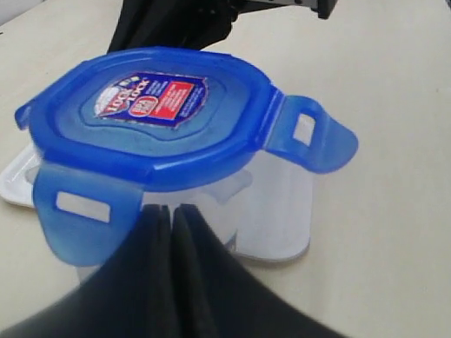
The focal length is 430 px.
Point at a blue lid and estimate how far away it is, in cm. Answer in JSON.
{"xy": [135, 122], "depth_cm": 14.7}
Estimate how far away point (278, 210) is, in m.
0.339
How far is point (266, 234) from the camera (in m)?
0.319
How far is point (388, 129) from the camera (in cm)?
43.5
